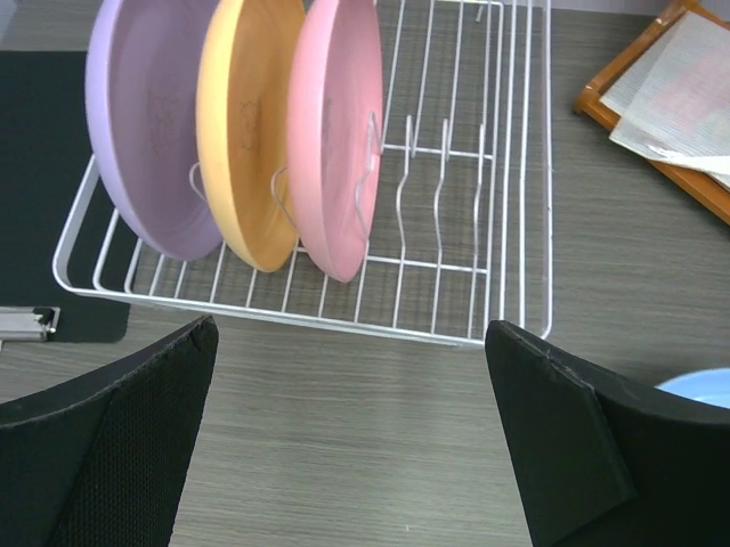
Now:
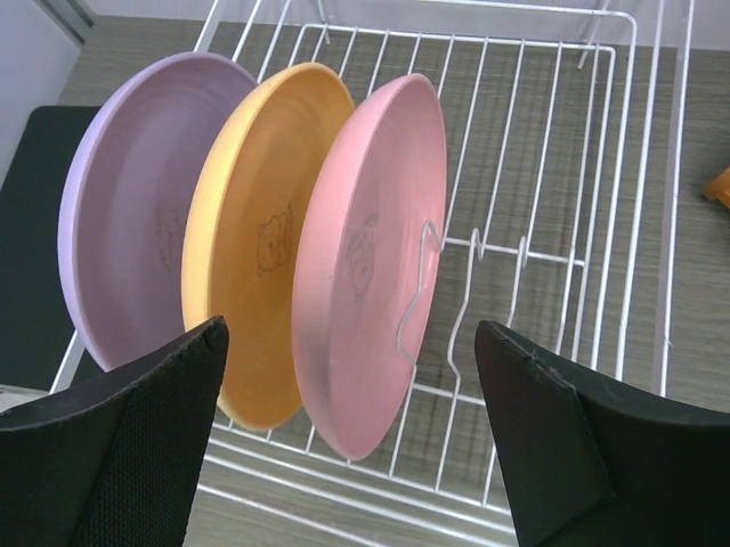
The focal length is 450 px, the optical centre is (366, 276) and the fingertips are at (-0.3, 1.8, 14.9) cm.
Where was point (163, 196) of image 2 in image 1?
[152, 84]
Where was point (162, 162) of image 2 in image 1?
[152, 53]
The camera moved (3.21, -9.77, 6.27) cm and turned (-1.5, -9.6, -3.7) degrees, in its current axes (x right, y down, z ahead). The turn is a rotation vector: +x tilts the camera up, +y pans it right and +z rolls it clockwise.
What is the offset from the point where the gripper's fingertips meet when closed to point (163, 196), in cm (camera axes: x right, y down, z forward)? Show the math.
In image 1: (152, 84)
Lens distortion: small
Corrected for the turn = (152, 84) rotated by (1.5, 9.6, 3.7) degrees = (249, 71)
Shift in y = 71 − 196 = -125 px
Pixels from centre = 71 − 276 = -205 px
Depth = (focal length × move down − pixels from centre × move ahead) ÷ shift = (450 × (-9.77) − (-205) × 6.27) ÷ (-125) = (-4396.5 − (-1285.35)) ÷ (-125) = -3111.15 ÷ (-125) = 24.9 cm
Right of the camera = (x − centre x) × depth ÷ focal length = (163 − 366) × 24.9 ÷ 450 = -11.2 cm
Down from the camera = (y − centre y) × depth ÷ focal length = (196 − 276) × 24.9 ÷ 450 = -4.4 cm
From the fingertips = (right, down, depth) − fingertips = (-11.2, -4.4, 24.9) − (-0.3, 1.8, 14.9) = (-10.9, -6.2, 10.0) cm
Between the fingers? no
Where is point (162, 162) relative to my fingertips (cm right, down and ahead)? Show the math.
In image 1: (152, 53)
Lens distortion: small
Corrected for the turn = (152, 53) rotated by (1.5, 9.6, 3.7) degrees = (250, 42)
Shift in y = 42 − 162 = -120 px
Pixels from centre = 42 − 276 = -234 px
Depth = (focal length × move down − pixels from centre × move ahead) ÷ shift = (450 × (-9.77) − (-234) × 6.27) ÷ (-120) = (-4396.5 − (-1467.18)) ÷ (-120) = -2929.32 ÷ (-120) = 24.4 cm
Right of the camera = (x − centre x) × depth ÷ focal length = (162 − 366) × 24.4 ÷ 450 = -11.1 cm
Down from the camera = (y − centre y) × depth ÷ focal length = (162 − 276) × 24.4 ÷ 450 = -6.2 cm
From the fingertips = (right, down, depth) − fingertips = (-11.1, -6.2, 24.4) − (-0.3, 1.8, 14.9) = (-10.8, -8.0, 9.5) cm
Between the fingers? no
